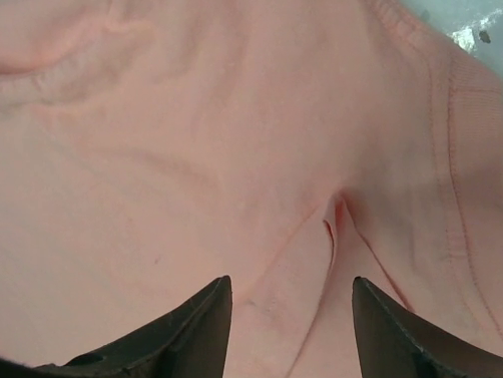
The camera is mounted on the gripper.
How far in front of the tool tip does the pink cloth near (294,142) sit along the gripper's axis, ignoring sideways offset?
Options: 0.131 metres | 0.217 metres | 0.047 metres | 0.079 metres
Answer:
0.079 metres
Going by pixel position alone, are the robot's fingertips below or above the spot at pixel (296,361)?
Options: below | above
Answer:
above
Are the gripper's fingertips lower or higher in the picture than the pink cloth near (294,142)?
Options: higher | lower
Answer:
lower
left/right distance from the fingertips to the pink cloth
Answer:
right 0.001 metres
